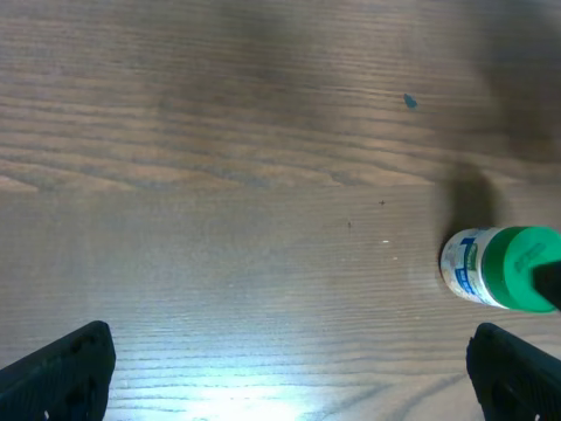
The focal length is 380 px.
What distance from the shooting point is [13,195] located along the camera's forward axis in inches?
11.66

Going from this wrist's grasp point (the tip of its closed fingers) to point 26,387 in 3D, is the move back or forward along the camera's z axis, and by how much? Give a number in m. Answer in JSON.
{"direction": "back", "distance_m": 0.028}

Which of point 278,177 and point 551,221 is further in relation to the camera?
point 551,221

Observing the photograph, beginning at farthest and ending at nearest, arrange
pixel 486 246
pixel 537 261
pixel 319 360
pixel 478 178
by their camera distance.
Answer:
pixel 478 178 > pixel 319 360 > pixel 486 246 > pixel 537 261

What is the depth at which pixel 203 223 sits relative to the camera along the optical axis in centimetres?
32.0

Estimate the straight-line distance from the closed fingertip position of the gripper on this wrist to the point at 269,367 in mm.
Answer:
245

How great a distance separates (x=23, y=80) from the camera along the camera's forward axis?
305 millimetres

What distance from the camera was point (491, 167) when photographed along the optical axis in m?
0.373

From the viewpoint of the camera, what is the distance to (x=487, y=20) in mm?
388

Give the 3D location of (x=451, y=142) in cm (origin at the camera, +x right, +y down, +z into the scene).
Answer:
(16.8, -6.7, 36.8)

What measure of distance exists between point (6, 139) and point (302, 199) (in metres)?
0.241

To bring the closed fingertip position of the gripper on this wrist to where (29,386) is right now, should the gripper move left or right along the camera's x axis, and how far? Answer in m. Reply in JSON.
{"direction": "left", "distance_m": 0.046}

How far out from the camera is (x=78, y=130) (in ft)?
1.013

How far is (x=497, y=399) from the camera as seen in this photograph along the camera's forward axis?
8.3 centimetres

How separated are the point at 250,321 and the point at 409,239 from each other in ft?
0.534

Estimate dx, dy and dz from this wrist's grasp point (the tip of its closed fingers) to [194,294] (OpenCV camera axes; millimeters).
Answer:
(-72, 35, 218)

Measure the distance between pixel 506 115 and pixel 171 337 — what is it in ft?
1.263

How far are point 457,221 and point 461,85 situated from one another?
0.449 feet

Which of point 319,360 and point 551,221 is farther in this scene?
point 551,221

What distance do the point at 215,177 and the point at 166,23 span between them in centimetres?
14.0

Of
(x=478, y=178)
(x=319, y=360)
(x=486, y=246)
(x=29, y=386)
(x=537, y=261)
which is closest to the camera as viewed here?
(x=29, y=386)

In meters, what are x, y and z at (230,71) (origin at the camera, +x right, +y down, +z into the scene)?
(-0.044, -0.122, 0.335)

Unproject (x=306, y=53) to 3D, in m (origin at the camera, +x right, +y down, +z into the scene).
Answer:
(0.024, -0.145, 0.349)

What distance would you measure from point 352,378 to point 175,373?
0.150 m

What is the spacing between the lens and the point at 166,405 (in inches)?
11.91

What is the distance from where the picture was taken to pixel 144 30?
32.5cm

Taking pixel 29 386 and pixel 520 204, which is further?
pixel 520 204
